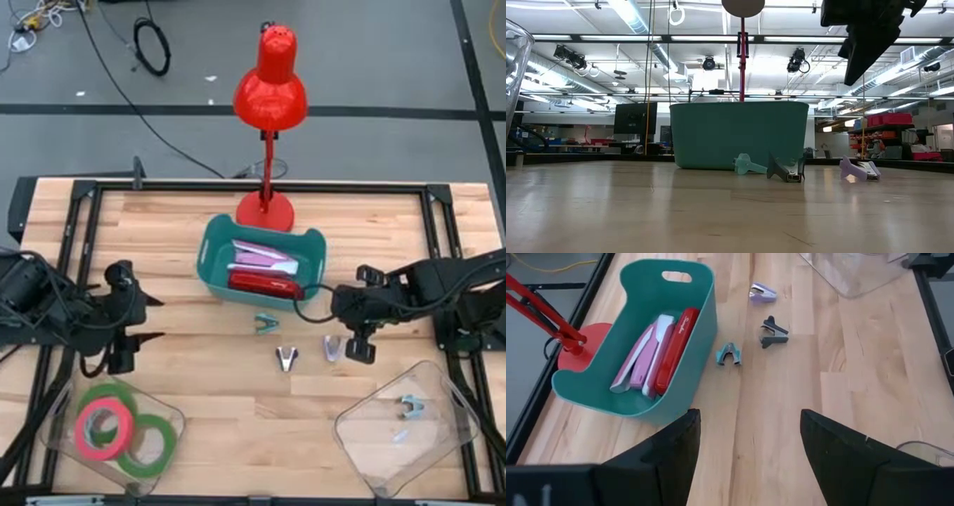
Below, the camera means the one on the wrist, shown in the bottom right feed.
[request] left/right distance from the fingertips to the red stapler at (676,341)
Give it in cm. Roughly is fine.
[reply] left: 11
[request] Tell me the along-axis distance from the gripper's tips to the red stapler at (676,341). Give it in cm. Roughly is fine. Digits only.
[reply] 29
